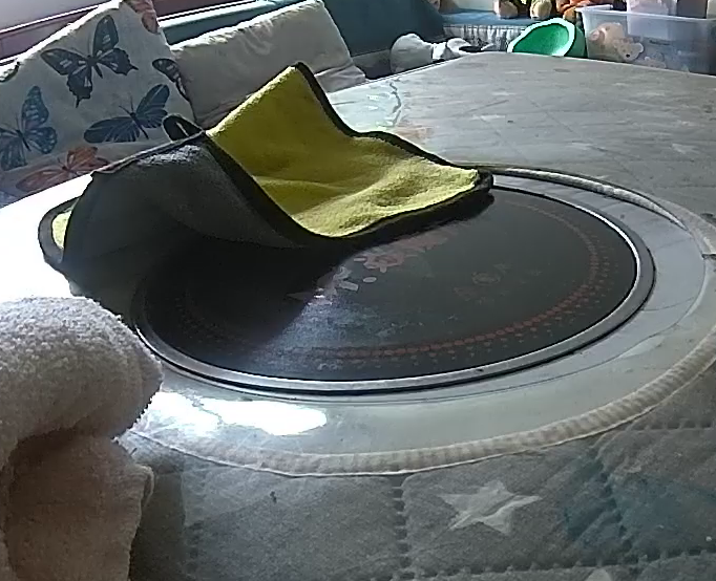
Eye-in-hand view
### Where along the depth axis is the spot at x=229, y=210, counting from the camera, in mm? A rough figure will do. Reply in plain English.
Roughly 351 mm.

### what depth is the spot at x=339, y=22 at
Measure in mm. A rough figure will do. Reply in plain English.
That's 2360 mm.

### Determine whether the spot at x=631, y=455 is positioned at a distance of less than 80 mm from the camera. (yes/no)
no

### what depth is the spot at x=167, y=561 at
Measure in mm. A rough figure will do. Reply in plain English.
About 179 mm.

